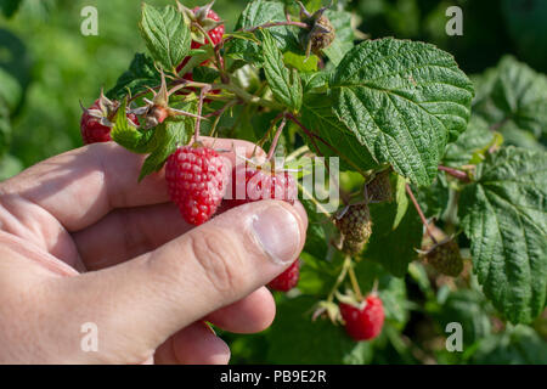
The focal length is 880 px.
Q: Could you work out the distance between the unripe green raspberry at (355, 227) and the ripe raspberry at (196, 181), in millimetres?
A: 55 millimetres
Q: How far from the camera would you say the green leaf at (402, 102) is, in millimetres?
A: 274 millimetres
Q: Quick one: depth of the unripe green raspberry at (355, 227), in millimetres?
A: 286 millimetres
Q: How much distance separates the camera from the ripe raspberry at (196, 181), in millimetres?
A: 266 millimetres
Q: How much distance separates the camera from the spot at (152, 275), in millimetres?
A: 258 millimetres
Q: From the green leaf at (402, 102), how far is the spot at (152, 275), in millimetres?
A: 93 millimetres
